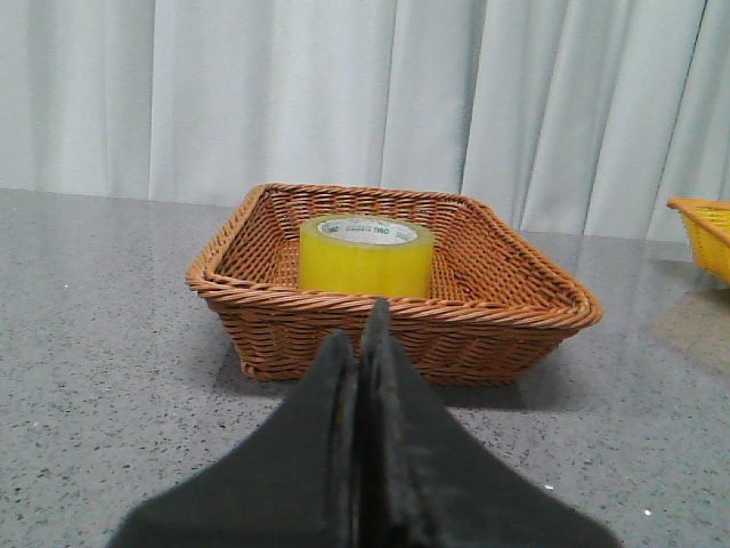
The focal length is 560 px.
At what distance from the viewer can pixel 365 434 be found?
0.10 metres

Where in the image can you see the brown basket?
[502, 298]

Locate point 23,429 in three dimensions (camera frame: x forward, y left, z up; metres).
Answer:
(0.277, 0.168, -0.089)

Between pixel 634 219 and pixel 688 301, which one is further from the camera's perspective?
pixel 634 219

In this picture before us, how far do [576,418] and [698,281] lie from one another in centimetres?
39.8

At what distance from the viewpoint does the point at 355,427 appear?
0.324 ft

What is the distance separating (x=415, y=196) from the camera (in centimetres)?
62.1

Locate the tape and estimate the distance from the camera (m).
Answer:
(365, 254), 0.407 m

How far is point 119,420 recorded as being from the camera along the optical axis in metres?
0.29

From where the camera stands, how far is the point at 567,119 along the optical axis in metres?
0.78

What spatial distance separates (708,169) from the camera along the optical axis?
2.662 feet

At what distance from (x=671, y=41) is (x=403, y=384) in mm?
818

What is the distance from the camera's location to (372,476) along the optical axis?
0.09 meters

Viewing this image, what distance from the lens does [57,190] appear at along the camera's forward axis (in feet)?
2.54

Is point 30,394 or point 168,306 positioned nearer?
point 30,394

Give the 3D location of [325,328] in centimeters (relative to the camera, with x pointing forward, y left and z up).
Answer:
(31.1, 2.2, -4.4)

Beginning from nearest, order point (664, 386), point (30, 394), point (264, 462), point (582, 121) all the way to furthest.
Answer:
point (264, 462)
point (30, 394)
point (664, 386)
point (582, 121)

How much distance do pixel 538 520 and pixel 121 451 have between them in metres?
0.26

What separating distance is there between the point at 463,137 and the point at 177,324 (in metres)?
0.51
